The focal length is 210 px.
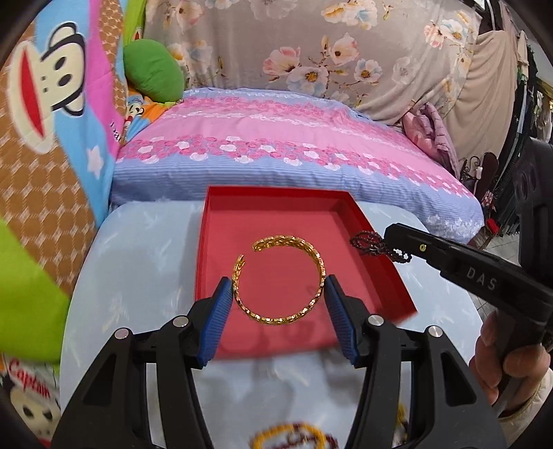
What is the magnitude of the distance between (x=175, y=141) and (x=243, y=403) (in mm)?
505

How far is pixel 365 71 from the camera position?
0.860 metres

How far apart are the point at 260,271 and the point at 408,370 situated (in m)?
0.242

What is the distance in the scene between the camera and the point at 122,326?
0.176 m

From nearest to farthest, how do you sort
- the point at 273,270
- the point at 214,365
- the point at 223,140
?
the point at 214,365, the point at 273,270, the point at 223,140

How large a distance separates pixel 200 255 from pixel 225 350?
0.107 meters

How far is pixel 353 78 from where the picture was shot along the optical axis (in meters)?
0.909

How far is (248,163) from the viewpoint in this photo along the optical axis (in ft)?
1.317

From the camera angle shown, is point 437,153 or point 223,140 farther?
point 437,153

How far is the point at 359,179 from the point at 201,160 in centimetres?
34.0

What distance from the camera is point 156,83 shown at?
54.7cm

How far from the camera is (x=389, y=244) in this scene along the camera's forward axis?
0.158 meters

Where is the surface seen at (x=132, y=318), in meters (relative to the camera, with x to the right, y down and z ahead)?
(-0.167, 0.110, 0.188)

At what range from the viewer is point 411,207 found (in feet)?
1.622

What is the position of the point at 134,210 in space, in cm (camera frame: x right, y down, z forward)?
(-24.9, -2.4, 31.3)

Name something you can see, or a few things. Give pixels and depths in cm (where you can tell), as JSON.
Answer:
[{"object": "red tray", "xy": [380, 276], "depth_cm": 26.9}, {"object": "open gold bangle", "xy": [280, 279]}, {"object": "bright cartoon-monkey blanket", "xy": [51, 104]}, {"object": "pink-and-blue floral cover", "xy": [276, 144], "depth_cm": 49.7}, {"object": "green cushion", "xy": [153, 69], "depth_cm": 51.2}, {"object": "grey flowered curtain", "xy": [310, 45], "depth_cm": 75.6}]

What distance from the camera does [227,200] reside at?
331 mm

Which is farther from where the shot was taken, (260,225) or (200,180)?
(200,180)
